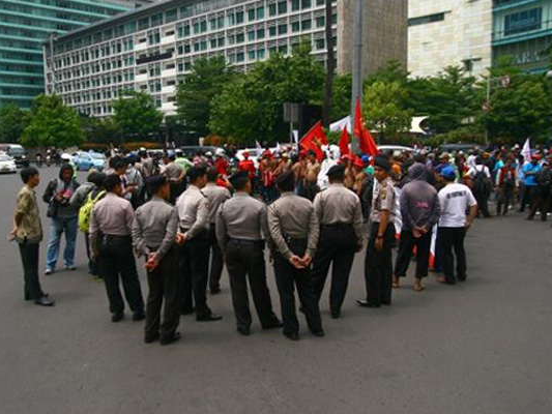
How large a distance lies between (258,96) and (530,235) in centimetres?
3054

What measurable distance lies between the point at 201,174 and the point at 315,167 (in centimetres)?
738

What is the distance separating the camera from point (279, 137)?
135ft

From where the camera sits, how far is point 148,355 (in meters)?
5.33

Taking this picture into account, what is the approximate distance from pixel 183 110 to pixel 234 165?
45.9 metres

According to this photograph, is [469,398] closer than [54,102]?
Yes

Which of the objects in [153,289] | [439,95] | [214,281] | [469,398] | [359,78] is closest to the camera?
[469,398]

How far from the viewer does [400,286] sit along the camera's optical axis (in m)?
8.00

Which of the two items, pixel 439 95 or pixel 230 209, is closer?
pixel 230 209

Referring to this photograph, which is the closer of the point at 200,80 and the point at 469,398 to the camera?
the point at 469,398

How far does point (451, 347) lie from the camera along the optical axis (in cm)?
548

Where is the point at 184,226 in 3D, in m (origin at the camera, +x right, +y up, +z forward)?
(-1.09, -0.23, 6.40)

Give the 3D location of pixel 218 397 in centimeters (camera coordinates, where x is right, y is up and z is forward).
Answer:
(-48, -157, 440)

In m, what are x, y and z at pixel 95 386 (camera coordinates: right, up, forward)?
(-1.57, -1.56, 4.64)

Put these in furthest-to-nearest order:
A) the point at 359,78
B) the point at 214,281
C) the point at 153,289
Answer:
the point at 359,78
the point at 214,281
the point at 153,289

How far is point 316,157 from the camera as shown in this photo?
14.7m

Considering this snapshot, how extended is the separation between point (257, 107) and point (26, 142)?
127ft

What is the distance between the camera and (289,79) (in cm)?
3907

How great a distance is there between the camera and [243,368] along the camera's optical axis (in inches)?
196

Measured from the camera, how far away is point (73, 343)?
5697 mm

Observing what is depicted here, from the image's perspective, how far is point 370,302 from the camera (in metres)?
6.93

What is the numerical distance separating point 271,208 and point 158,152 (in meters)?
14.9

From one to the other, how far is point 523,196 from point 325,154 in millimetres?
5957
